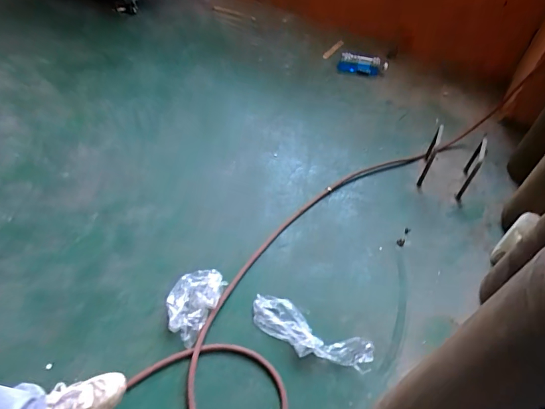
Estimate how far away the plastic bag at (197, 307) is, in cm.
126.2
